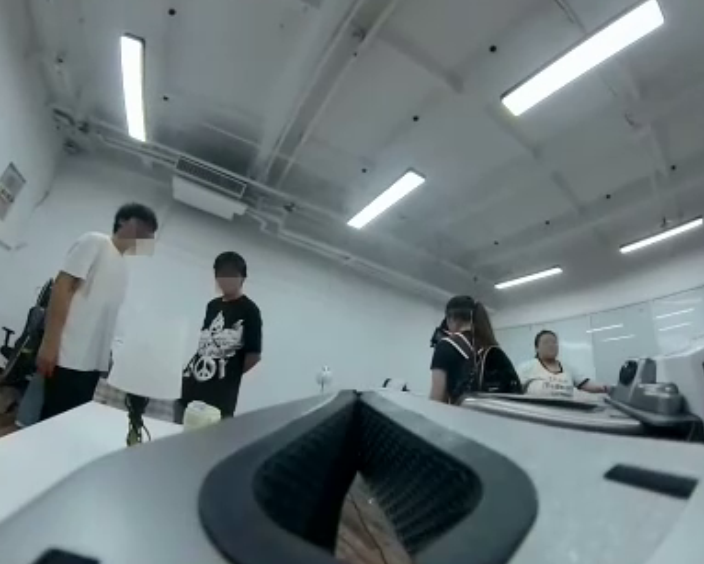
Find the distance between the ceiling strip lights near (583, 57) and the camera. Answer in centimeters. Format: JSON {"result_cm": 100.2}
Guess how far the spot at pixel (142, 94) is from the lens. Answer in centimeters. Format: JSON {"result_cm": 164.3}
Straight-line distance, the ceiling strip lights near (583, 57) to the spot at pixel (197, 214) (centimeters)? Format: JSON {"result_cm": 419.0}
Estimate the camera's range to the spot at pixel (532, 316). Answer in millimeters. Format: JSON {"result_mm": 4835}
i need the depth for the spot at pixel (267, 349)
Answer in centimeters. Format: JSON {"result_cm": 355.2}
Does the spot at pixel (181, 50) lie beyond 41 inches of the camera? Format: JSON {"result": true}
